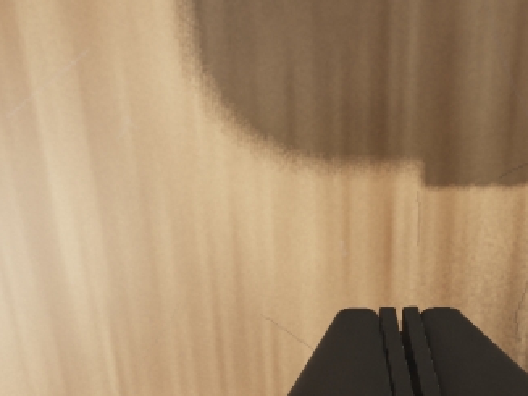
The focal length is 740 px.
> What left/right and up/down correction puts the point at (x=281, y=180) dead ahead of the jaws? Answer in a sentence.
0.7 inches to the left and 0.4 inches up should do it.
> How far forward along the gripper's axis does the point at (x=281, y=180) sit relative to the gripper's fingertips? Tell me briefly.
Approx. 1.2 inches.
